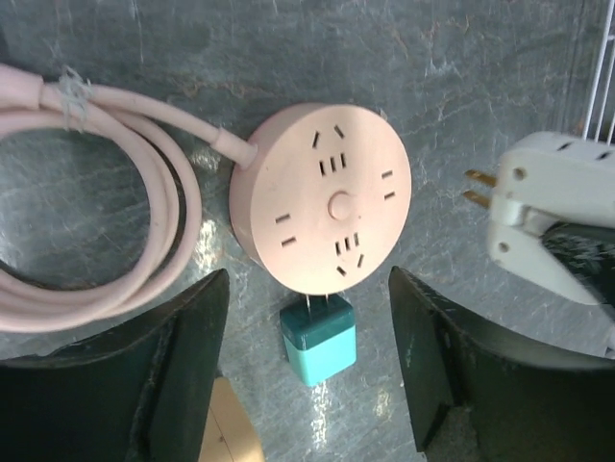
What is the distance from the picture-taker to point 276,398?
9.94 inches

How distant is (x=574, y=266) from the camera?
0.143 meters

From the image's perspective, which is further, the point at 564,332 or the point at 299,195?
the point at 564,332

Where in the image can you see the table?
(480, 77)

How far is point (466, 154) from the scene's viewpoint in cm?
28.1

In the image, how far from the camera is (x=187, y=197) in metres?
0.176

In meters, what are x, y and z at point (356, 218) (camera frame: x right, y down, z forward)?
(0.024, -0.008, 0.204)

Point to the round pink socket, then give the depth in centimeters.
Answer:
[322,192], 18.8 centimeters

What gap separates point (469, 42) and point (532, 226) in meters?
0.156

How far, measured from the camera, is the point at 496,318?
1.239ft

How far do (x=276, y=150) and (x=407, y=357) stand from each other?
0.333ft

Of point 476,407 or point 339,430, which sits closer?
point 476,407

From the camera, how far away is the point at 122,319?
0.183 m

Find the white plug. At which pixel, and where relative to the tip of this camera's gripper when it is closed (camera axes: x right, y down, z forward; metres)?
(548,207), offset (0.093, -0.028, -0.004)

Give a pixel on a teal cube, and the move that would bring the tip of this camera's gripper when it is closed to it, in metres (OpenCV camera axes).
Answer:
[317, 340], offset (0.004, 0.044, 0.070)

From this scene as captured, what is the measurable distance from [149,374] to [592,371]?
75mm

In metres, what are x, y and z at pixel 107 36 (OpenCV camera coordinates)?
(-0.082, -0.078, 0.148)

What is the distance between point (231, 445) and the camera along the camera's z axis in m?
0.176

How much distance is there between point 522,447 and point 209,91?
17.2 cm

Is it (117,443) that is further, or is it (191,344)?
(191,344)

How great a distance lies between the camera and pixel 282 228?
0.182 meters
